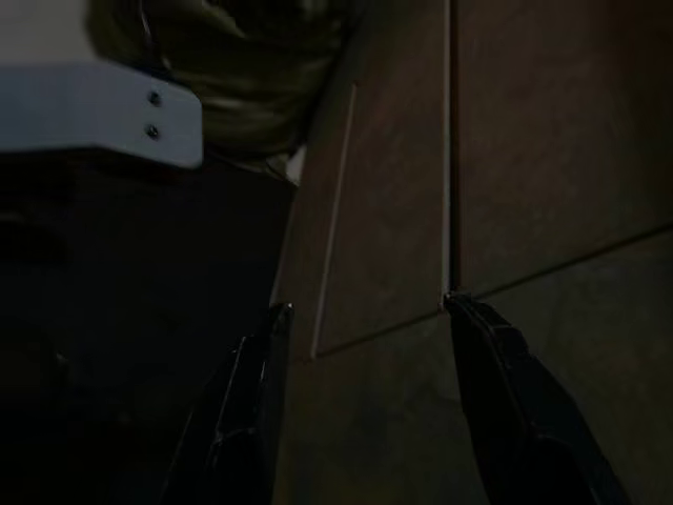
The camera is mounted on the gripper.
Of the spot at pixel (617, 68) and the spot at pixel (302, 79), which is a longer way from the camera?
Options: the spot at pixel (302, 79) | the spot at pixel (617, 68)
the spot at pixel (302, 79)
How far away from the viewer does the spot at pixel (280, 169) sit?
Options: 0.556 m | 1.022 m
1.022 m
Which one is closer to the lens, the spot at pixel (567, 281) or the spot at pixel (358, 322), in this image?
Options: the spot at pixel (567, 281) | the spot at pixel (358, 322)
the spot at pixel (567, 281)
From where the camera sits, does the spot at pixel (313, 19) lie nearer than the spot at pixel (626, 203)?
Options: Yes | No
No
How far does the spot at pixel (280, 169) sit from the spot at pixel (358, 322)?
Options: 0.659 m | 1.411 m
0.659 m
